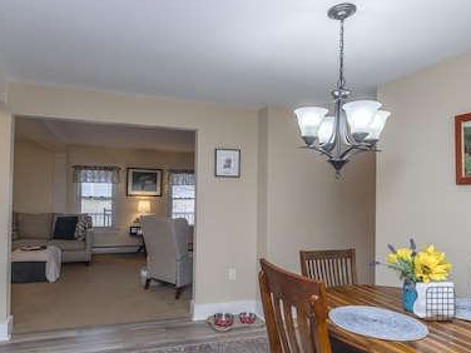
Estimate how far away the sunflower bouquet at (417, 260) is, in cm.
159.8
